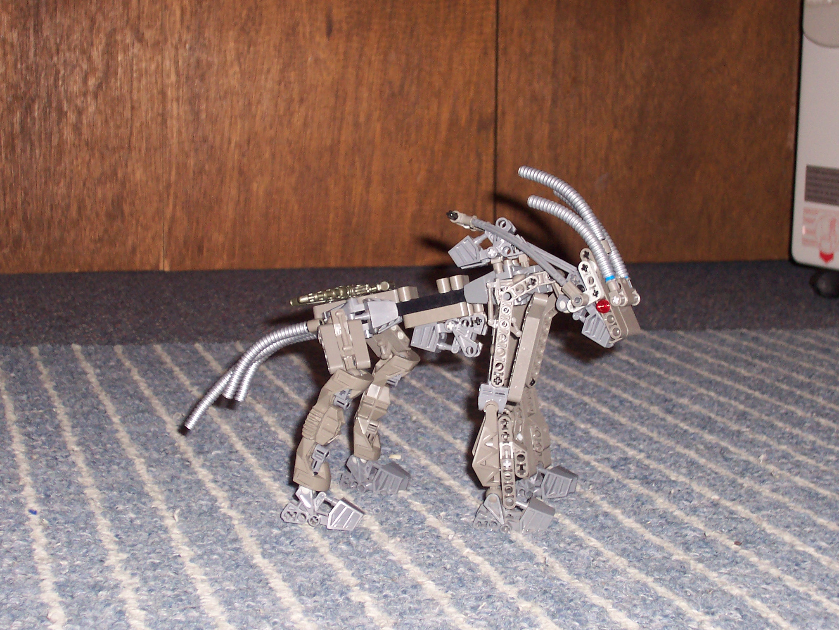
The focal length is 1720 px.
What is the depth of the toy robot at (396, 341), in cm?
98.5
